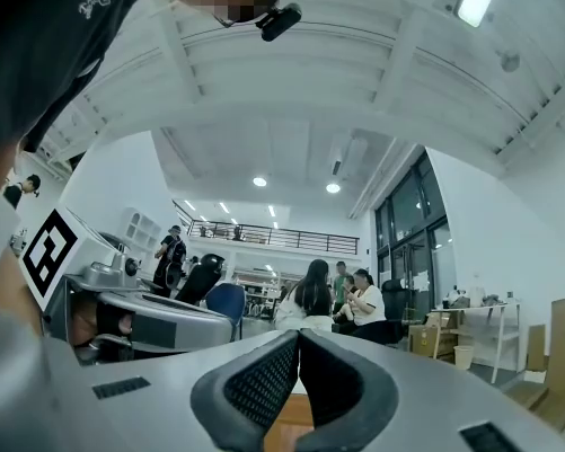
what is distance of the spot at <332, 237> to the camera
Measure in m.
6.72 metres.

what is distance of the spot at <400, 317> to the camera
Measure in m.
1.57 metres.

what is distance of the spot at <315, 182> to the camera
Measure in m.
6.23 metres.

what is distance of the spot at <376, 160> to the camera
Measure in m.
4.68 metres.

what is distance of the spot at <241, 303> to the camera
Measure in m.
1.61 metres.

what is distance of the spot at <211, 203> to the camera
Measure in m.
7.45 metres.

From this vantage point, how far off is the spot at <358, 136> in m?
4.19 metres.

